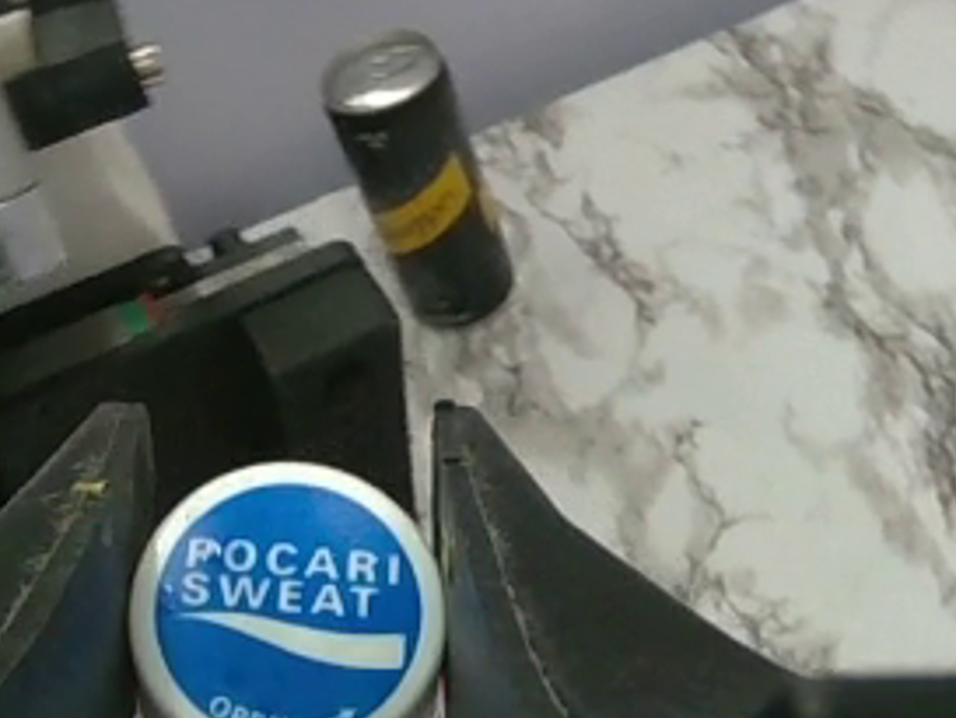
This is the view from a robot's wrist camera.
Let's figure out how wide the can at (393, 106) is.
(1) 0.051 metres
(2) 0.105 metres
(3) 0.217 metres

(1)

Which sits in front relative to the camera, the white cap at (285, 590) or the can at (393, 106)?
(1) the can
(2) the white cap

(2)

